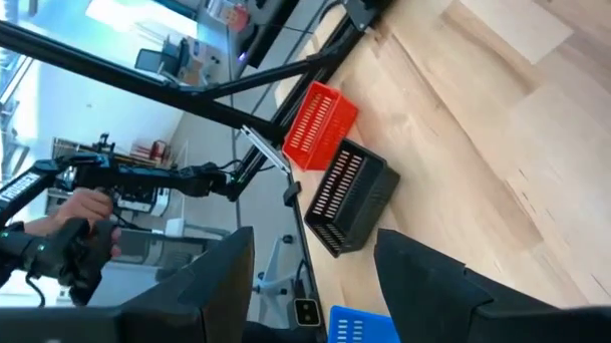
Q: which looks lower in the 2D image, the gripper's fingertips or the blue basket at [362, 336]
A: the blue basket at [362, 336]
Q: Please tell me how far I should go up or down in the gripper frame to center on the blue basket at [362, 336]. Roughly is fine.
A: down: 30 centimetres
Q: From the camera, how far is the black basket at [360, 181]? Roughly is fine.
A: 53 centimetres
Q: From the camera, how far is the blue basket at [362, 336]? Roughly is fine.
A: 45 centimetres
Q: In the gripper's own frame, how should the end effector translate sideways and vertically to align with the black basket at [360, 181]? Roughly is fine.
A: right: 11 centimetres, down: 13 centimetres
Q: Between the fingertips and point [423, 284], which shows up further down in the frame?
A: point [423, 284]
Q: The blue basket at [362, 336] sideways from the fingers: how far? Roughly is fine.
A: right: 9 centimetres
